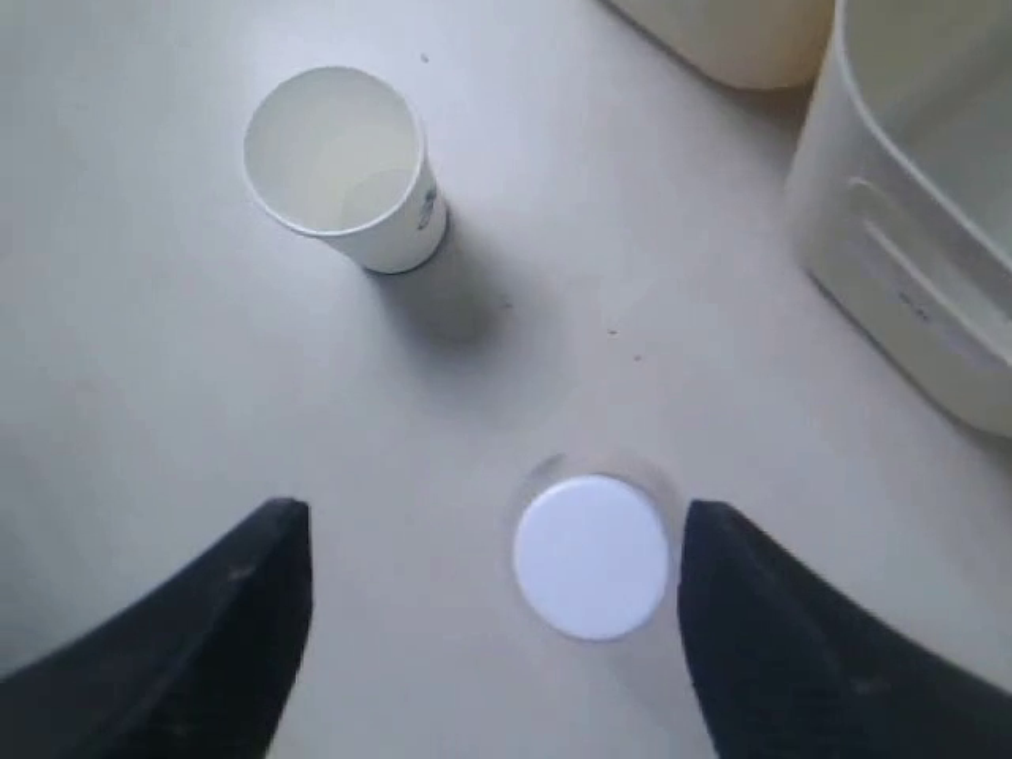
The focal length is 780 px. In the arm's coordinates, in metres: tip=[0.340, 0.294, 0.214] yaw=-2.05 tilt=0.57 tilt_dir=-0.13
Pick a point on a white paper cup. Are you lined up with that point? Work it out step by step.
White paper cup: pixel (339, 169)
Going straight down, the gripper lands at: (561, 527)
Offset right in the image ≈ -0.122 m
Offset up in the image ≈ 0.155 m
Image right, in the arm's axes = (cos(yaw), sin(yaw)) = (cos(-2.05), sin(-2.05)) = (-0.461, -0.887)
Image up, in the arm's axes = (-sin(yaw), cos(yaw)) = (0.887, -0.461)
Move = offset right · image right + offset up · image up = -0.122 · (-0.461, -0.887) + 0.155 · (0.887, -0.461) = (0.194, 0.037) m
New position = tip + move = (0.340, 0.294) + (0.194, 0.037) = (0.534, 0.331) m
Distance to move = √(0.194² + 0.037²) = 0.197 m
Lined up (within 0.02 m)? 0.197 ≥ 0.02, so no
